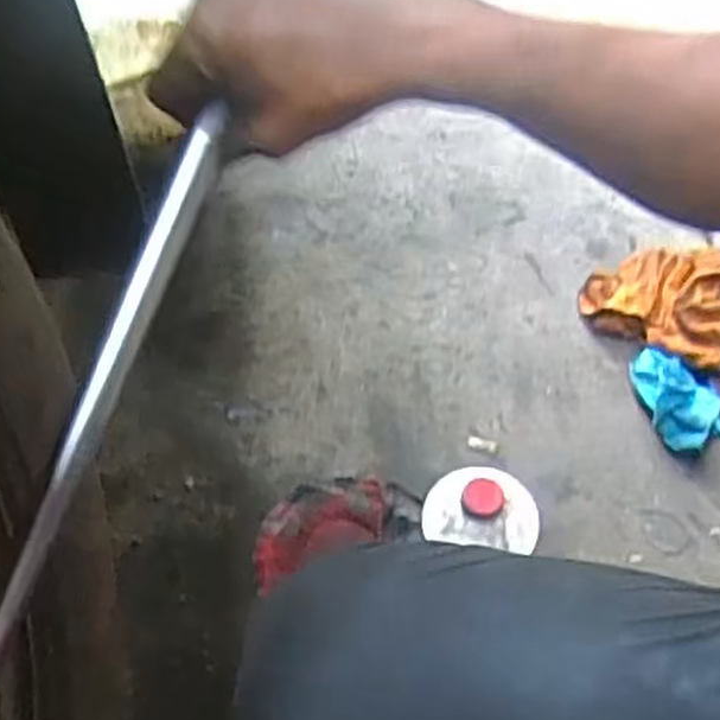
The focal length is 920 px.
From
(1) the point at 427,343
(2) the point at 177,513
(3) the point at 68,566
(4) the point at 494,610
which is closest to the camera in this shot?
(4) the point at 494,610

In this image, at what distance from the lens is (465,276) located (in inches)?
41.55

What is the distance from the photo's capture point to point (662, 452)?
90.9 cm

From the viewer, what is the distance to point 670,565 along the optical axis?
33.26 inches

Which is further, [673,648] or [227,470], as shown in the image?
[227,470]

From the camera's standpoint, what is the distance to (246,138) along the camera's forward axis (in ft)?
1.328

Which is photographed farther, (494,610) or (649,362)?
(649,362)

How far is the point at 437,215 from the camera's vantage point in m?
1.111

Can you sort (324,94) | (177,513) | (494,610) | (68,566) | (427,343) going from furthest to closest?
(427,343)
(177,513)
(68,566)
(494,610)
(324,94)

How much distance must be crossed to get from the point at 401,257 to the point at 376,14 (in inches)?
27.64

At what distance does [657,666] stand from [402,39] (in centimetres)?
29.6

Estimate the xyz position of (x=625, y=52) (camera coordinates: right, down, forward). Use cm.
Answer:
(11.7, -13.6, 39.8)

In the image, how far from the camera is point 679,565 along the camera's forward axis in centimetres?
84.6

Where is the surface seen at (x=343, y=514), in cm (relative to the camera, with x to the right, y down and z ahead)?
(-1.6, 14.4, 87.8)

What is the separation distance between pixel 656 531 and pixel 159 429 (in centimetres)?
49.9

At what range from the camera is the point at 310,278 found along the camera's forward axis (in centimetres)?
107.6

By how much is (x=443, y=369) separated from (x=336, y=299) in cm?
15.6

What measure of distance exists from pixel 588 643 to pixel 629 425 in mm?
537

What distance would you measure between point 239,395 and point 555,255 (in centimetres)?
40.0

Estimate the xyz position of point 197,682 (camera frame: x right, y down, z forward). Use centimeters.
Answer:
(-13.8, 27.3, 80.0)

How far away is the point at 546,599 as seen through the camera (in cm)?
44.1

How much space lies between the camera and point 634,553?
33.68 inches

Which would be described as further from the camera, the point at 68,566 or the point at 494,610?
the point at 68,566
